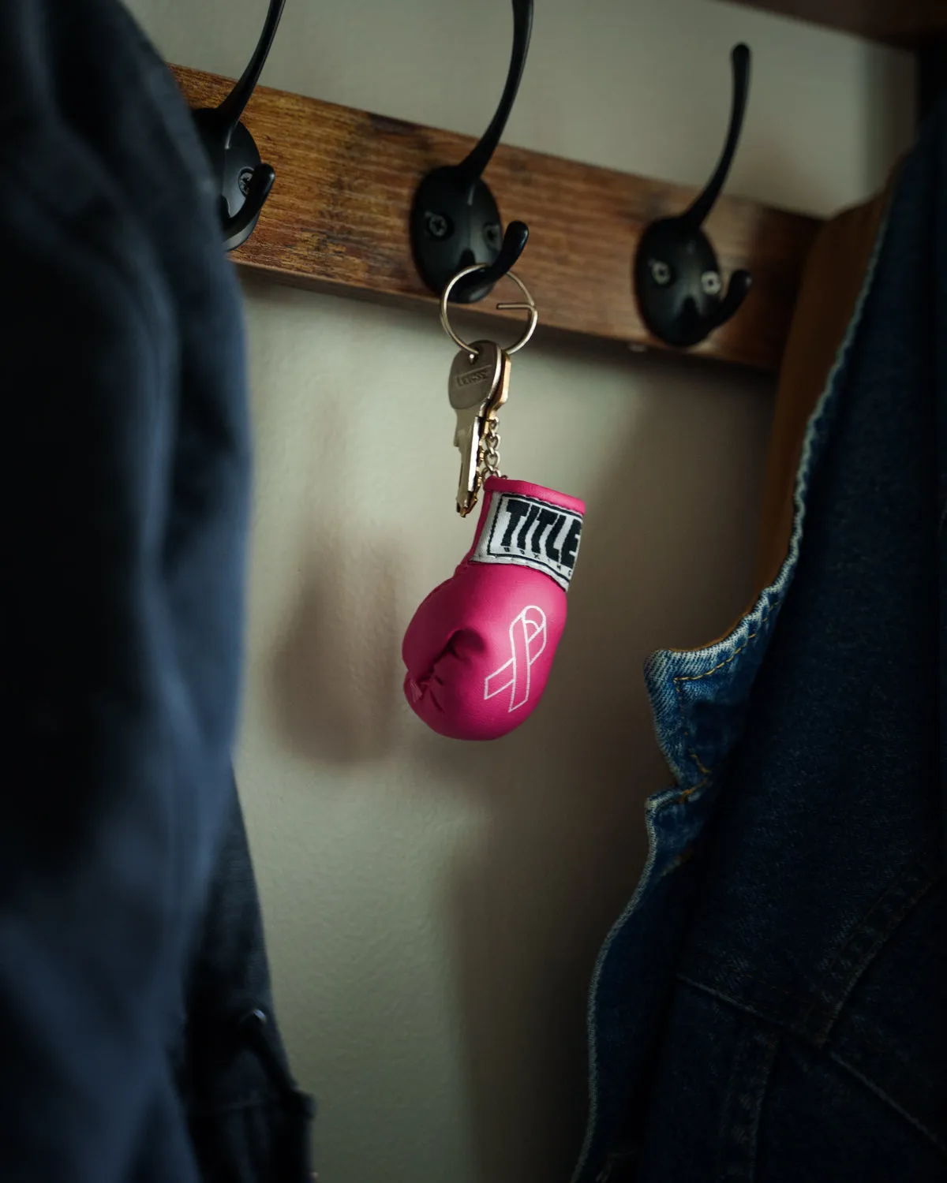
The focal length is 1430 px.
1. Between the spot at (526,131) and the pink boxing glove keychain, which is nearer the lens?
The pink boxing glove keychain sits closer.
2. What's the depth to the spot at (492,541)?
I'd estimate 464 millimetres.
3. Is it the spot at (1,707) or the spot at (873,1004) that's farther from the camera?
The spot at (873,1004), by depth.
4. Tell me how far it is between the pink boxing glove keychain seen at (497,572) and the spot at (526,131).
About 210 millimetres, straight-line.
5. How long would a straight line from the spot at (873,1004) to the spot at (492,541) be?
Approximately 196 millimetres.
